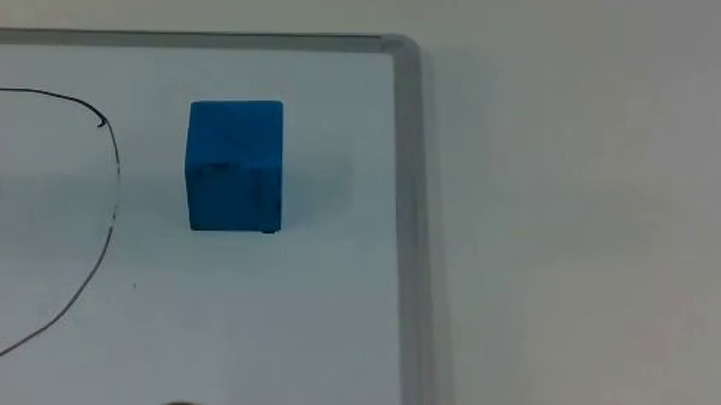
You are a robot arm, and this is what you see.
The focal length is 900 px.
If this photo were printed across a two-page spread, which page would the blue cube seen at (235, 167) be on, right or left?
Left.
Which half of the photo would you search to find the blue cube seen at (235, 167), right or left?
Left.
